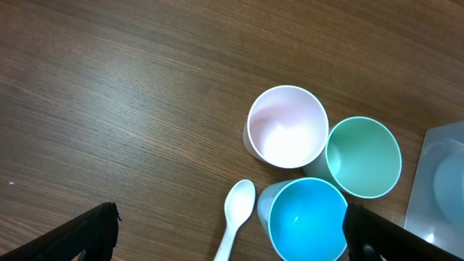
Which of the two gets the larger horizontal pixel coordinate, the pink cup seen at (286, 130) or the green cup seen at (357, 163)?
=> the green cup
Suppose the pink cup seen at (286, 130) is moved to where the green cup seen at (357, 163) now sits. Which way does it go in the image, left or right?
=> right
